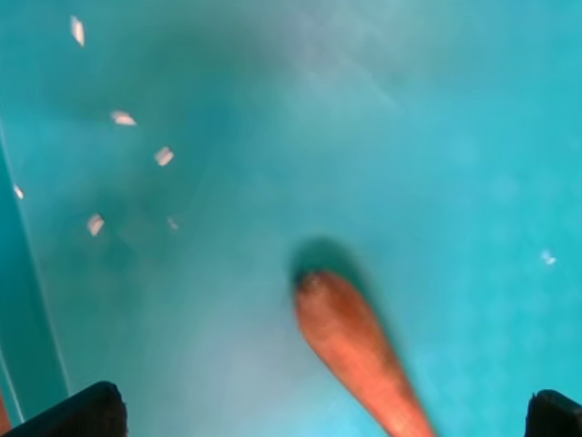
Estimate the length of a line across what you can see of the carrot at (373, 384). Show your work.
Physical size ≈ 2.2 cm
Edges: (356, 398), (400, 365)
Apparent size = √((400 - 356)² + (398 - 365)²) = 55 px
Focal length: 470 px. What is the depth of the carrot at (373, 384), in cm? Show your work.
Depth = focal length · physical size / apparent size = 470 · 2.2 / 55 = 18.8 cm
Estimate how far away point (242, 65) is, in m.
0.159
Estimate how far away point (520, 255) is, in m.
0.199
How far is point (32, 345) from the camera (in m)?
0.169
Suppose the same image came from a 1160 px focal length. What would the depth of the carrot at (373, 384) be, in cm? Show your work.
Depth = focal length · physical size / apparent size = 1160 · 2.2 / 55 = 46.4 cm
